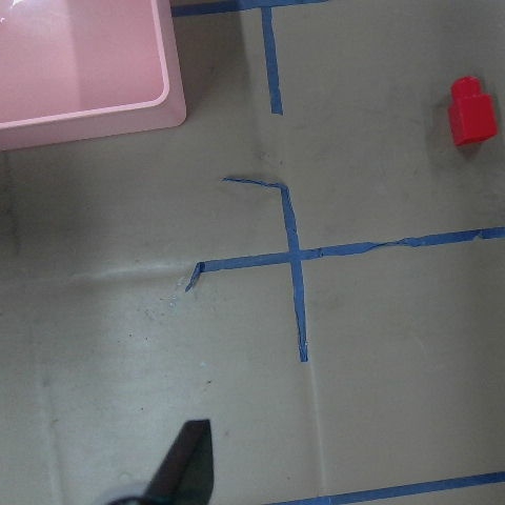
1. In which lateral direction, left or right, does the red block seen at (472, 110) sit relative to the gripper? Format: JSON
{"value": "right"}
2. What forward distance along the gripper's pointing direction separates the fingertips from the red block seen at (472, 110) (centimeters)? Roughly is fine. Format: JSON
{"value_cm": 30}
